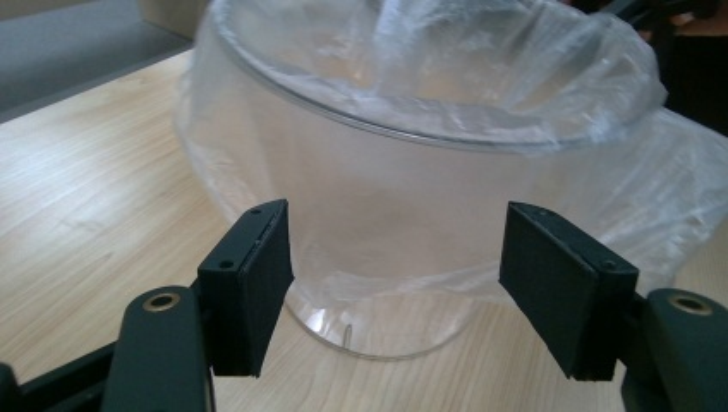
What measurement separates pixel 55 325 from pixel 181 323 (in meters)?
0.202

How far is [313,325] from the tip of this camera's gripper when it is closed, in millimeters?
130

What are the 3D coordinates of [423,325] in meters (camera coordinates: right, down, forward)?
(0.036, 0.073, 0.229)

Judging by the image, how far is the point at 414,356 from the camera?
0.215 metres

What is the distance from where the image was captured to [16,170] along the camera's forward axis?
278 mm

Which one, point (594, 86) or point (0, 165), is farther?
point (0, 165)

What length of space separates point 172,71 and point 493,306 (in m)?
0.397

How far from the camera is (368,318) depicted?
0.228m

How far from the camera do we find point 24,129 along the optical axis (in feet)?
1.022

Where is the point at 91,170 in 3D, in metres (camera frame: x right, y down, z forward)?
(-0.211, -0.028, 0.287)

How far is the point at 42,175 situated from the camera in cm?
27.7

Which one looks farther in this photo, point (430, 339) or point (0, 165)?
point (0, 165)

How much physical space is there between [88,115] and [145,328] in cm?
35.9

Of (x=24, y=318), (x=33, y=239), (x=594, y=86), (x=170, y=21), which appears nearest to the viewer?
(x=594, y=86)

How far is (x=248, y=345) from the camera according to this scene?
7.4cm

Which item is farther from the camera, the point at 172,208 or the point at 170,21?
the point at 170,21

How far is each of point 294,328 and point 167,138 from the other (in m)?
0.213

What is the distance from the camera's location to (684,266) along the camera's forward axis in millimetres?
291

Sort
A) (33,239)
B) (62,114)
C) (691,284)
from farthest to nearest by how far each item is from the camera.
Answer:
(62,114)
(691,284)
(33,239)

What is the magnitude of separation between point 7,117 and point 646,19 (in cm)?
177.7

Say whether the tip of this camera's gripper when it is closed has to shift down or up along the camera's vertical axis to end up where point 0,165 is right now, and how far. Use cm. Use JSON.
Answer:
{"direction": "up", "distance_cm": 3.8}

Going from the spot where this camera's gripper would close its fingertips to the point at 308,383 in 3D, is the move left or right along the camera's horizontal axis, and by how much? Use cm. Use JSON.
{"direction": "left", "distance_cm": 3.9}

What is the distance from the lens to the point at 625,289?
65 mm

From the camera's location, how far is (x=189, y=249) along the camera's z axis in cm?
24.7

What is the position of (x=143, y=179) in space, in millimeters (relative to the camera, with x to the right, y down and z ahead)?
(-171, -21, 286)

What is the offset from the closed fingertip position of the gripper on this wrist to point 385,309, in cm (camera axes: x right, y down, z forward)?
(0.4, 5.7, 12.0)

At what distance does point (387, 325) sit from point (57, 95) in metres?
1.750
